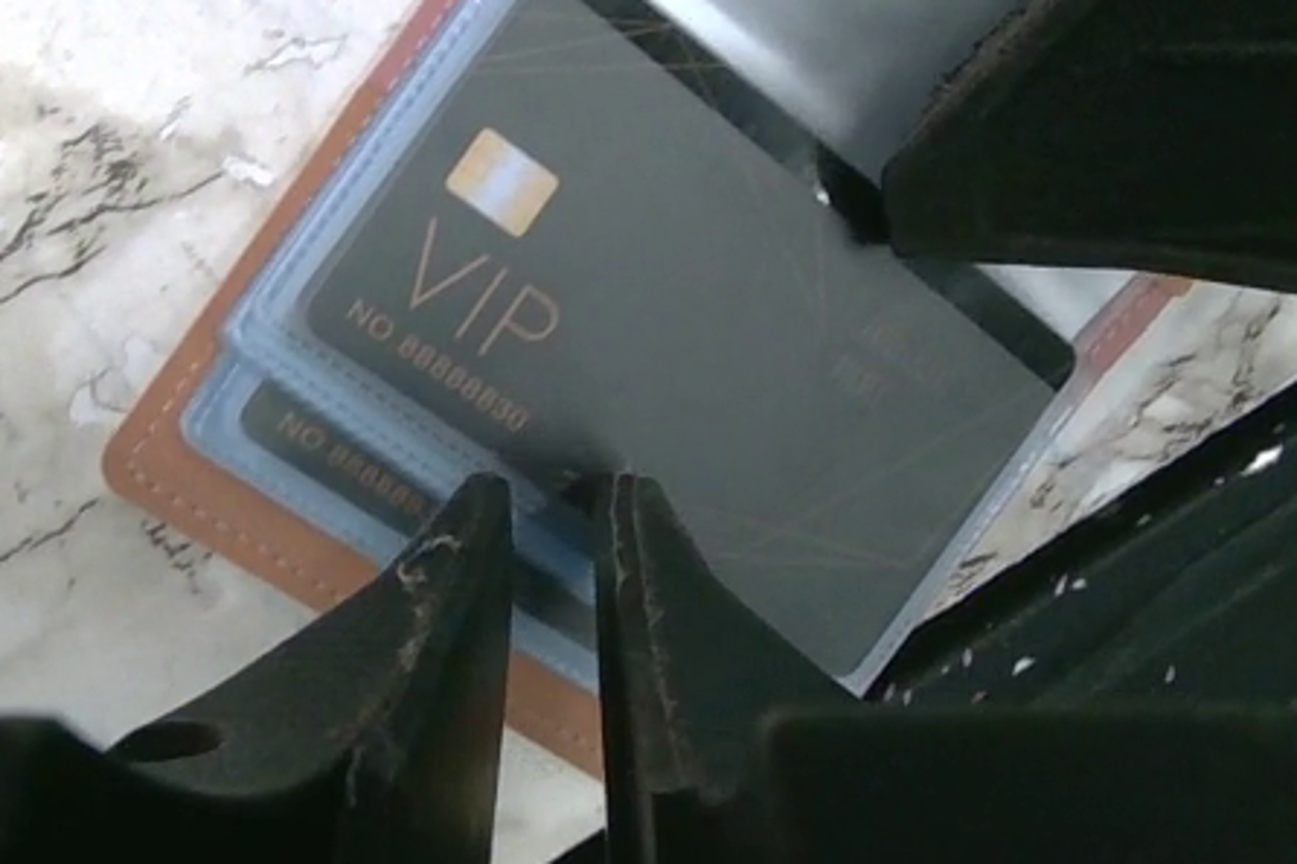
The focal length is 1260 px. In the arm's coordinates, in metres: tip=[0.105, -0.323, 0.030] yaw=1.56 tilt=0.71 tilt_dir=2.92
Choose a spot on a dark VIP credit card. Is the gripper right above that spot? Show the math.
Dark VIP credit card: pixel (658, 301)
Going straight down, the gripper lands at: (545, 469)
Error right in the picture ≈ 0.015 m
Error up in the picture ≈ 0.022 m
Picture right, in the arm's axes = (cos(yaw), sin(yaw)) = (cos(1.56), sin(1.56)) = (0.011, 1.000)
Picture up, in the arm's axes = (-sin(yaw), cos(yaw)) = (-1.000, 0.011)
Move = error right · picture right + error up · picture up = 0.015 · (0.011, 1.000) + 0.022 · (-1.000, 0.011) = (-0.022, 0.015) m
New position = tip + move = (0.105, -0.323) + (-0.022, 0.015) = (0.083, -0.308) m
Distance to move = √((-0.022)² + 0.015²) = 0.027 m
Lined up (within 0.02 m)? 0.027 ≥ 0.02, so no
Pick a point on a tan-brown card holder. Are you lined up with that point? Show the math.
Tan-brown card holder: pixel (222, 504)
Going straight down, the gripper lands at: (545, 469)
Error right in the picture ≈ -0.041 m
Error up in the picture ≈ -0.004 m
Picture right, in the arm's axes = (cos(yaw), sin(yaw)) = (cos(1.56), sin(1.56)) = (0.011, 1.000)
Picture up, in the arm's axes = (-sin(yaw), cos(yaw)) = (-1.000, 0.011)
Move = error right · picture right + error up · picture up = -0.041 · (0.011, 1.000) + (-0.004) · (-1.000, 0.011) = (0.004, -0.041) m
New position = tip + move = (0.105, -0.323) + (0.004, -0.041) = (0.109, -0.364) m
Distance to move = √(0.004² + (-0.041)²) = 0.041 m
Lined up (within 0.02 m)? 0.041 ≥ 0.02, so no
